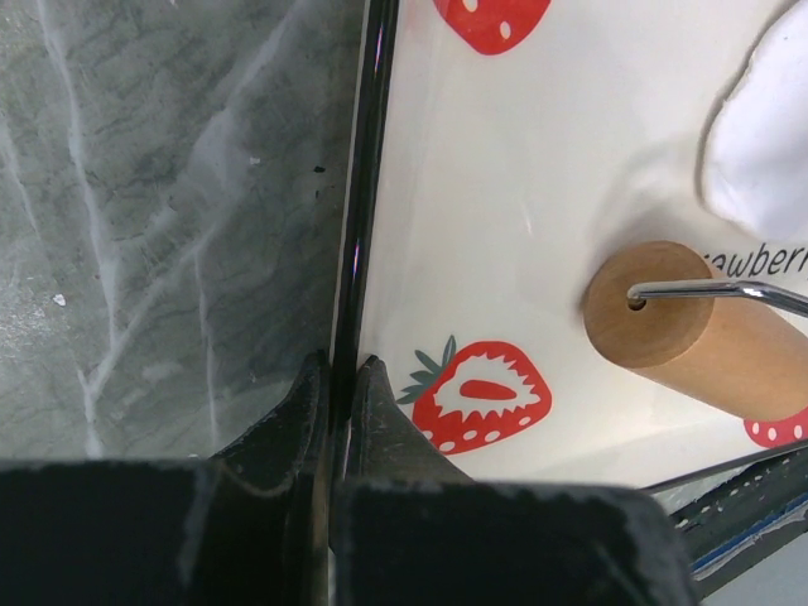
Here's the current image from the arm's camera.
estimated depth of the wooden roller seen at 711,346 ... 16 cm
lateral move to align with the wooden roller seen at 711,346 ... right 10 cm
